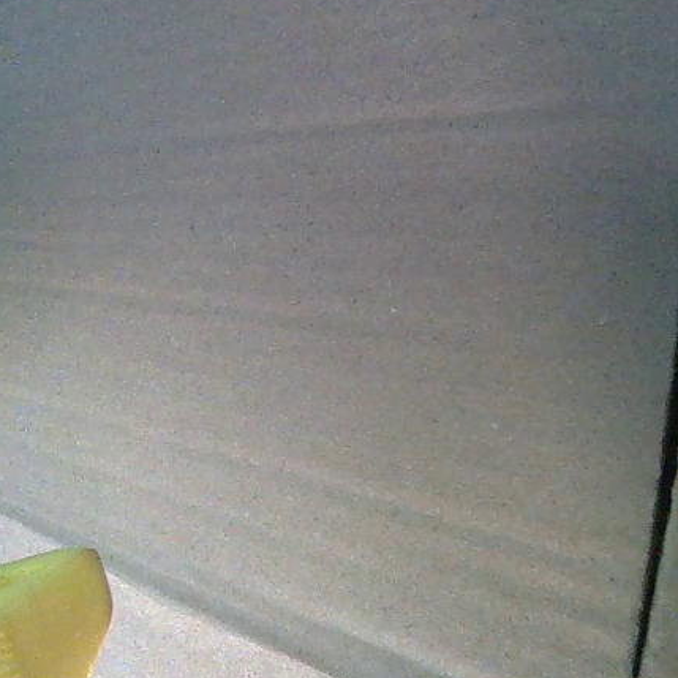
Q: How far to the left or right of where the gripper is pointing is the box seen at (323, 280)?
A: Left: 2.3cm
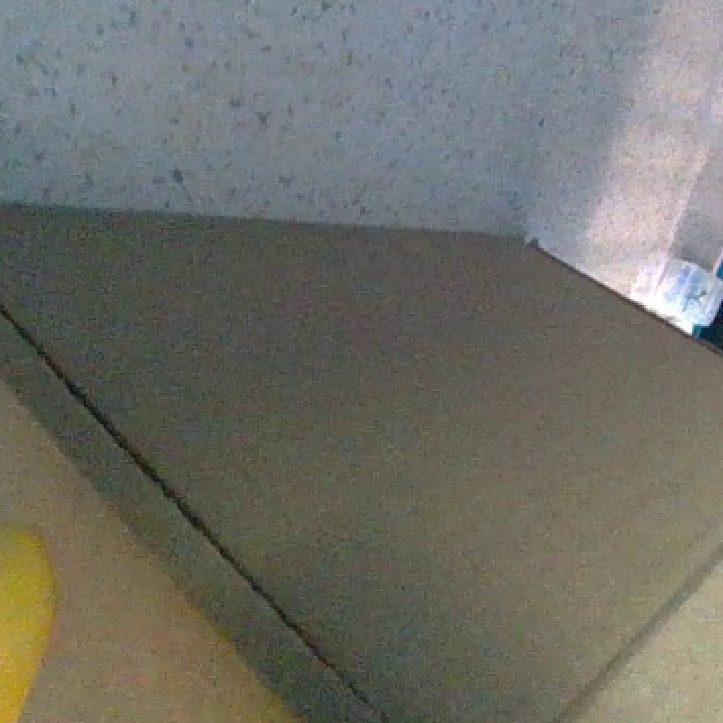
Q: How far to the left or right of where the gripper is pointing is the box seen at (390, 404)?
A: Left: 1.1cm
